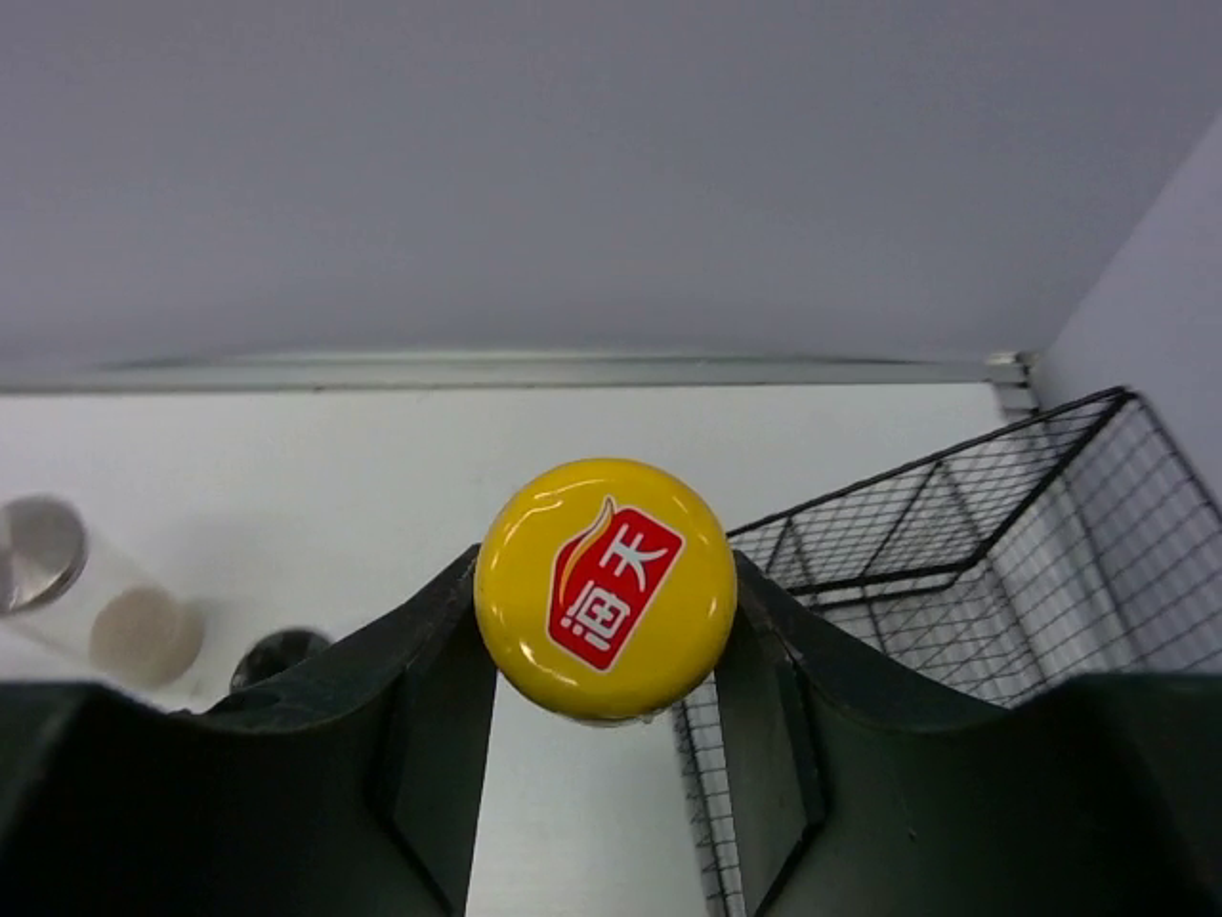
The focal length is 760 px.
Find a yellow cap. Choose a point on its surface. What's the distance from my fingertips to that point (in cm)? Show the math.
Where the fingertips would meet: at (604, 561), depth: about 14.9 cm
Yellow cap: at (604, 572), depth: about 9.9 cm
Ahead = object depth - fingertip depth = 9.9 - 14.9 = -5.0 cm
Right of the fingertips: about 0.0 cm
Down from the fingertips: about -0.6 cm
Total distance = sqrt(ahead^2 + right^2 + down^2) = sqrt((-5.0)^2 + 0.0^2 + (-0.6)^2) = 5.0 cm
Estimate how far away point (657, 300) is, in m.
0.622
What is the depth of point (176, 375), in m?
0.669
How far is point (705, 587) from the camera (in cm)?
9.8
